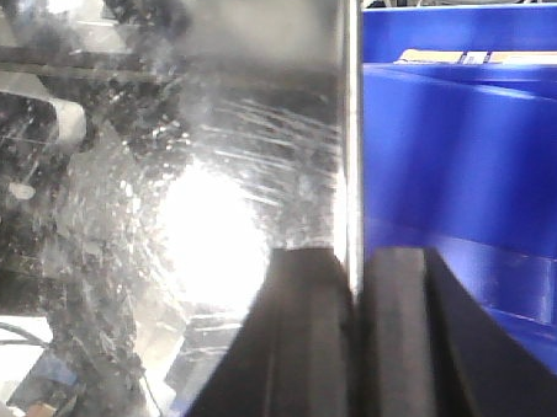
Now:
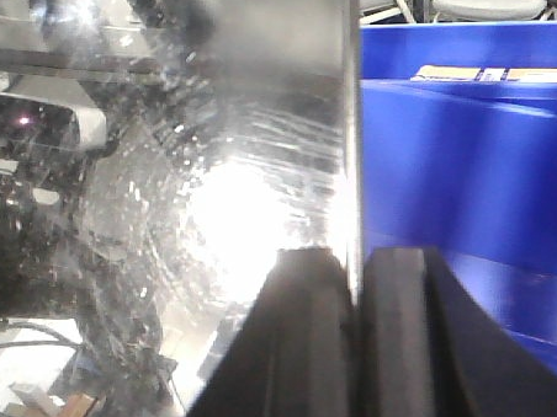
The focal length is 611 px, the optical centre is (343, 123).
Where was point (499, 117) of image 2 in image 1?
[481, 99]
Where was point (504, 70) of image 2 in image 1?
[487, 53]
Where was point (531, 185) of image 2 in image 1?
[513, 166]
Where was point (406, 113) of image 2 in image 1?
[388, 97]
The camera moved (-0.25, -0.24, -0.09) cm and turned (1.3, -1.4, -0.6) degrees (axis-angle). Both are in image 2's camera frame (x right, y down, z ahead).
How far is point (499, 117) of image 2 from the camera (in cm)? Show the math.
Same point in image 1: (481, 99)
Lens distortion: small
Corrected for the turn = (481, 99) rotated by (-1.3, 1.4, 0.6) degrees = (497, 114)
Shift in y = 114 − 117 = -3 px, too small to triangulate
Depth ≈ 60.1 cm
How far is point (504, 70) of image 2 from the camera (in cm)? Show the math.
Same point in image 1: (487, 53)
Lens distortion: small
Corrected for the turn = (487, 53) rotated by (-1.3, 1.4, 0.6) degrees = (503, 68)
Shift in y = 68 − 70 = -2 px, too small to triangulate
Depth ≈ 80.4 cm
